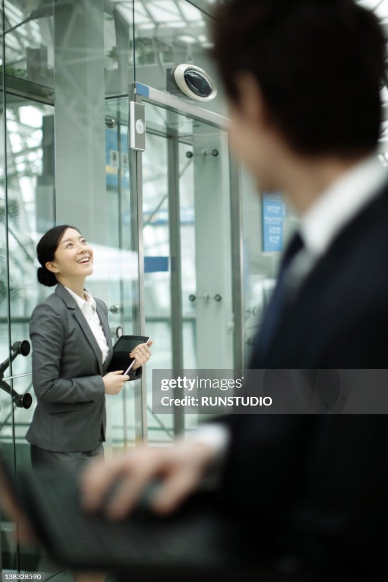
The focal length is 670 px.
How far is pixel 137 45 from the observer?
134 inches

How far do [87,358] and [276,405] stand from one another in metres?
2.15

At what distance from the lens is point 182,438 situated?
4119 millimetres

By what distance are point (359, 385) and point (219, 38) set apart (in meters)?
0.40

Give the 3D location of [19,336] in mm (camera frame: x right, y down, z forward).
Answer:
(-762, 202, 2948)

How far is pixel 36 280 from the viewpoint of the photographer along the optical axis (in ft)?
10.1

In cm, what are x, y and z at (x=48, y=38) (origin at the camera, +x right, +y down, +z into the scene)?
(-69, -120, 320)

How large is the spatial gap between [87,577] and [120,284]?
4.36 feet

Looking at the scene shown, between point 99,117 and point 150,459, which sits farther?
point 99,117

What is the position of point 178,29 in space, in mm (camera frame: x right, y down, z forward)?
(-86, -1462, 3763)

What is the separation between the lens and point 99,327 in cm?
297

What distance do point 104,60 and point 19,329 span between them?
4.44 feet

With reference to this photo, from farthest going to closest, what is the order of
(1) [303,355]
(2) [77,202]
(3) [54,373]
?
(2) [77,202], (3) [54,373], (1) [303,355]

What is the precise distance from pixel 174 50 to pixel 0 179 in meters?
1.46

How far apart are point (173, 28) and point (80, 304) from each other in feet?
5.80

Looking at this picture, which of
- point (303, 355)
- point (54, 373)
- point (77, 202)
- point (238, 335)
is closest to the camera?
point (303, 355)

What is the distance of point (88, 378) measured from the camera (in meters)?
2.77

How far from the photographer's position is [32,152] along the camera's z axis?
10.5ft

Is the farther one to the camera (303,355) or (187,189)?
(187,189)

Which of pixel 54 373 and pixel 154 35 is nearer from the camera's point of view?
pixel 54 373

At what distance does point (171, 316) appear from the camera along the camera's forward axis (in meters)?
4.59

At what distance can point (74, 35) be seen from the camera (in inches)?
128

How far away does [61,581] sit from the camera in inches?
124
